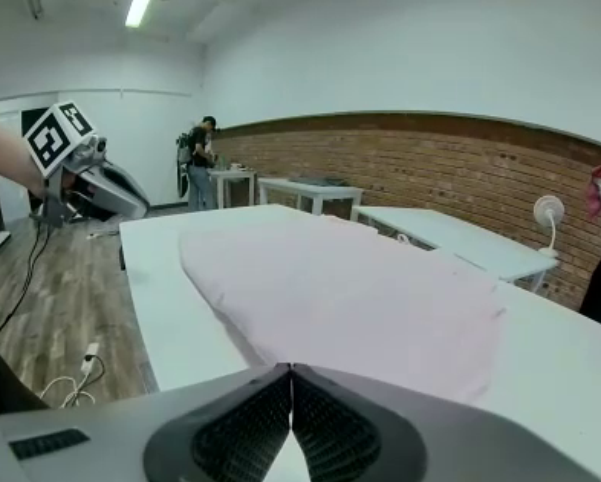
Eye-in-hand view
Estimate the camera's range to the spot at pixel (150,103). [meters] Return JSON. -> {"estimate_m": 3.20}
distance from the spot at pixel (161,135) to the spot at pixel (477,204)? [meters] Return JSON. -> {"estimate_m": 4.49}
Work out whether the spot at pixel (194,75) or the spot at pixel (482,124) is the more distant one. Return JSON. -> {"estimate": "spot at pixel (194,75)"}
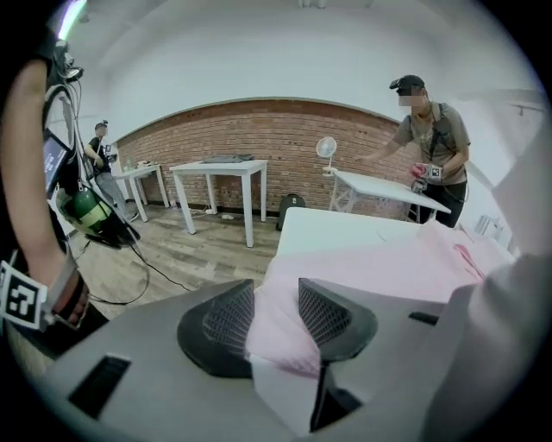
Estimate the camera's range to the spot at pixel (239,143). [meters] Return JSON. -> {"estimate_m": 1.38}
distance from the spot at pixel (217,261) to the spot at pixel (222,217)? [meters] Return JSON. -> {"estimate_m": 0.79}
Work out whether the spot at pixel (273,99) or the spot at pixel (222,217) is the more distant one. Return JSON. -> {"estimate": "spot at pixel (222,217)"}
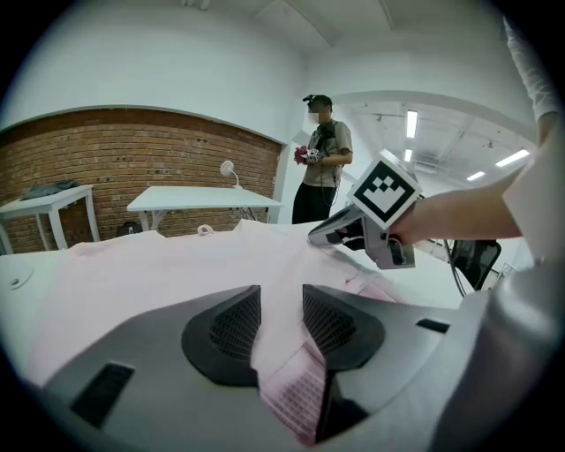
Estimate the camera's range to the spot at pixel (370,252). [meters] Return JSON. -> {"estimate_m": 0.18}
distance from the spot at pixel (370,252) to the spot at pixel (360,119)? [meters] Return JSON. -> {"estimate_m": 4.31}
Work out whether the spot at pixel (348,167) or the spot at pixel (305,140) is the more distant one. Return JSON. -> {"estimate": "spot at pixel (348,167)"}
